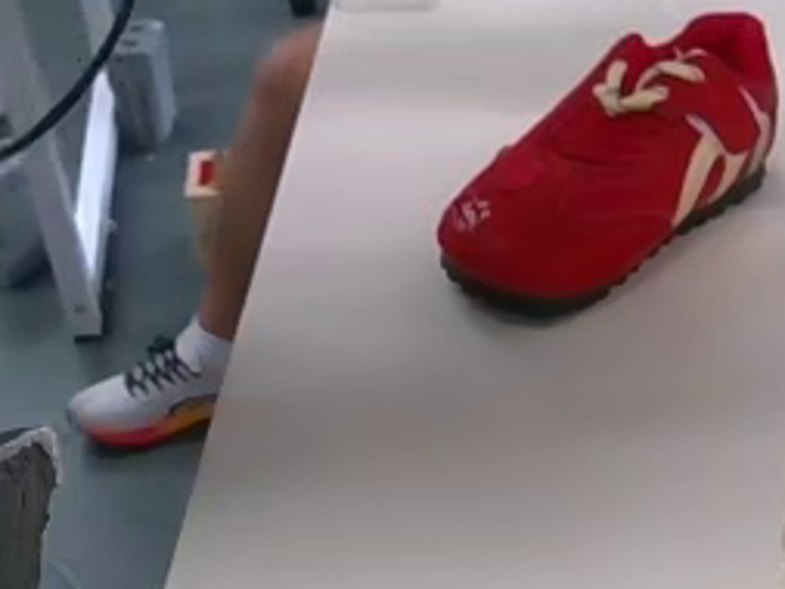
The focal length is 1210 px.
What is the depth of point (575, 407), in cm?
40.4
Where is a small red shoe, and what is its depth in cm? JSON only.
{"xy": [659, 144], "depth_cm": 43.5}
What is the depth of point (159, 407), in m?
1.500
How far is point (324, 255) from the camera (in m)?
0.475
